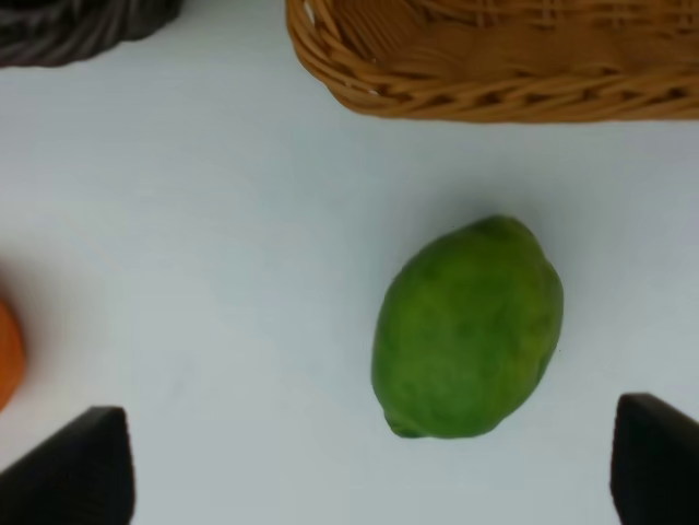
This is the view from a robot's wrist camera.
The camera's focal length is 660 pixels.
to get to the tan basket near <474, 60>, which way does the gripper go and how far on each axis

4.0 cm to the right / 5.2 cm up / 14.4 cm forward

